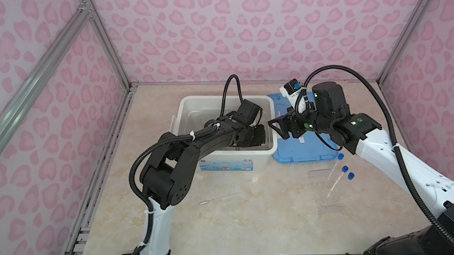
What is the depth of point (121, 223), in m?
0.844
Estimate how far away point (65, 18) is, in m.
0.859
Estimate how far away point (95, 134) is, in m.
1.031
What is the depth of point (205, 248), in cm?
79.9
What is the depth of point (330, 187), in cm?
89.9
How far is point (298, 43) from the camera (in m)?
1.105
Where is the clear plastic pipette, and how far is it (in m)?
(203, 202), 0.880 m
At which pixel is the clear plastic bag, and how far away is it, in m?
(325, 206), 0.843 m
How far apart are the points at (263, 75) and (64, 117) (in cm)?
79.3
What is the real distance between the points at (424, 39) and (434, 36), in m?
0.055
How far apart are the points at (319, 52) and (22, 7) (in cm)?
101.6
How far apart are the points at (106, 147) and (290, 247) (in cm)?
78.4
